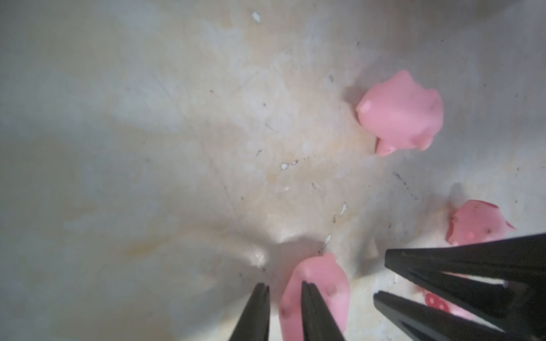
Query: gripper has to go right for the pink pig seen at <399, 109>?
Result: yep
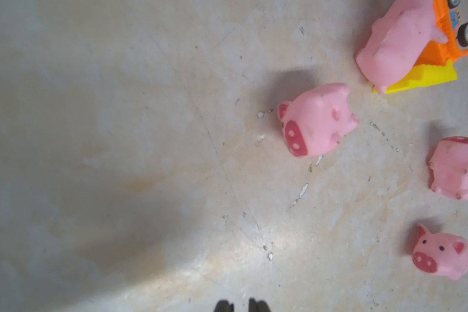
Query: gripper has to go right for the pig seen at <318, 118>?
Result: yep
